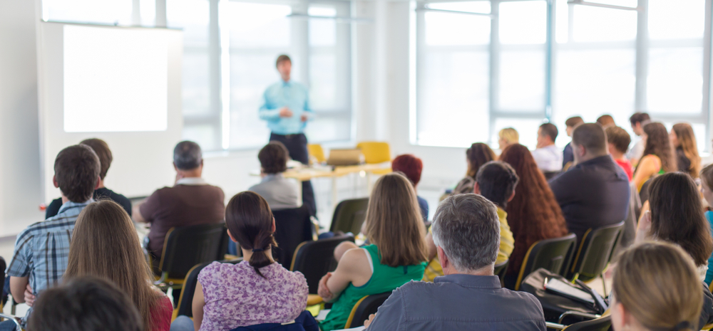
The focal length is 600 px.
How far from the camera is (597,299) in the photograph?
246cm

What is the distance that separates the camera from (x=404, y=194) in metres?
2.48

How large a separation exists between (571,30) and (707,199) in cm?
614

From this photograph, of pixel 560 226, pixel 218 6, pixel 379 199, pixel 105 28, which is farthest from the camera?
pixel 218 6

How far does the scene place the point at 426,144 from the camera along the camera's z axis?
9.77 meters

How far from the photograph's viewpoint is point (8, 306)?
4035 mm

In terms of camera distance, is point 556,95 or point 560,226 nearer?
point 560,226

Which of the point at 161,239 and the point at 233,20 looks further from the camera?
the point at 233,20

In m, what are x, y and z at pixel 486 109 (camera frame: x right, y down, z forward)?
(1.99, -0.86, 9.23)

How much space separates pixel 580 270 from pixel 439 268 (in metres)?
1.34

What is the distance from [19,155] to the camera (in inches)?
230

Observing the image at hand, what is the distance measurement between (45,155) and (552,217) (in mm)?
4685

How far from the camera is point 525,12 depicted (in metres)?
8.70

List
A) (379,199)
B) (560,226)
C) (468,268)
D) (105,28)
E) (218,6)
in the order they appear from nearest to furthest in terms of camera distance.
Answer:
(468,268)
(379,199)
(560,226)
(105,28)
(218,6)

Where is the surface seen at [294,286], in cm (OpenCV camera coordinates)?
(-22, 43, 212)

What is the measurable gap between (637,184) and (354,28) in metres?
5.58

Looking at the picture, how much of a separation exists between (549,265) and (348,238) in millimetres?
1071

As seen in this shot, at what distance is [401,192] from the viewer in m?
2.48

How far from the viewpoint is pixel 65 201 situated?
269 cm

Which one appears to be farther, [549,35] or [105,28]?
[549,35]

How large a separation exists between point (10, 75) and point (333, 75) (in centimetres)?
469

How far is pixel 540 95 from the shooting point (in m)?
8.70

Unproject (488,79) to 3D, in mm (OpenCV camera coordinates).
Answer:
(1994, -1308, 9156)
